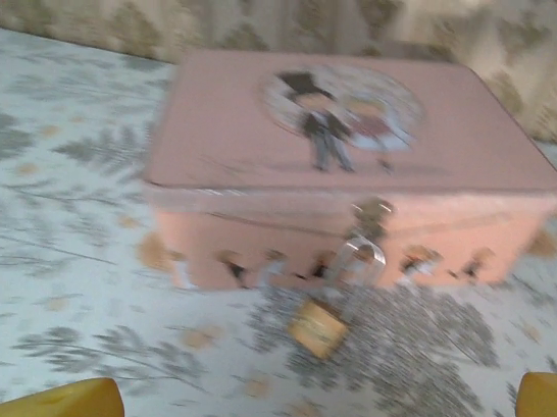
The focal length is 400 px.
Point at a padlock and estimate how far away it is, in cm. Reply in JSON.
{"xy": [320, 326], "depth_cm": 22.8}
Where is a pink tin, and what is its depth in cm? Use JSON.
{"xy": [343, 133], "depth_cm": 24.8}
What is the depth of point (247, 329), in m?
0.24
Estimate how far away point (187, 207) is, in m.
0.20
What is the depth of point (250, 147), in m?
0.23
